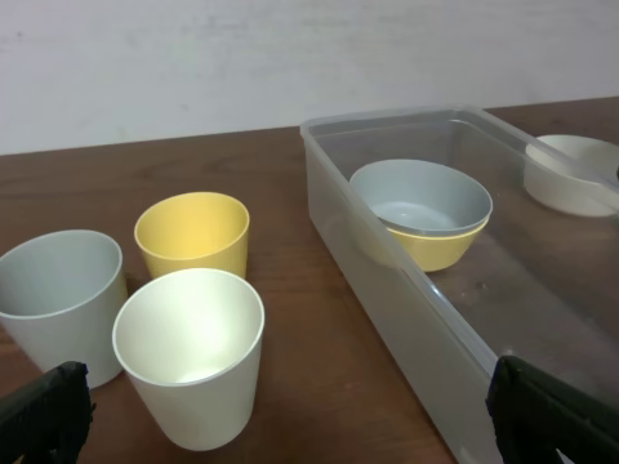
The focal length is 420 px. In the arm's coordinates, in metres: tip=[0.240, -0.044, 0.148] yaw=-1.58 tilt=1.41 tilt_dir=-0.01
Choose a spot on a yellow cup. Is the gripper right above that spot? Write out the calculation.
Yellow cup: pixel (194, 226)
Where the gripper would land: below the picture
Error right in the picture: about -0.064 m
Error up in the picture: about 0.202 m
Picture right, in the arm's axes = (cos(yaw), sin(yaw)) = (cos(-1.58), sin(-1.58)) = (-0.009, -1.000)
Picture up, in the arm's axes = (-sin(yaw), cos(yaw)) = (1.000, -0.009)
Move = error right * picture right + error up * picture up = -0.064 * (-0.009, -1.000) + 0.202 * (1.000, -0.009) = (0.203, 0.062) m
New position = tip + move = (0.240, -0.044) + (0.203, 0.062) = (0.443, 0.018) m
Length of the move = sqrt(0.203^2 + 0.062^2) = 0.212 m
Lined up (within 0.02 m)? 0.212 >= 0.02, so no
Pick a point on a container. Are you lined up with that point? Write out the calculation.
Container: pixel (564, 294)
Where the gripper would land: below the picture
Error right in the picture: about 0.234 m
Error up in the picture: about 0.189 m
Picture right, in the arm's axes = (cos(yaw), sin(yaw)) = (cos(-1.58), sin(-1.58)) = (-0.009, -1.000)
Picture up, in the arm's axes = (-sin(yaw), cos(yaw)) = (1.000, -0.009)
Move = error right * picture right + error up * picture up = 0.234 * (-0.009, -1.000) + 0.189 * (1.000, -0.009) = (0.187, -0.236) m
New position = tip + move = (0.240, -0.044) + (0.187, -0.236) = (0.427, -0.280) m
Length of the move = sqrt(0.187^2 + (-0.236)^2) = 0.301 m
Lined up (within 0.02 m)? 0.301 >= 0.02, so no
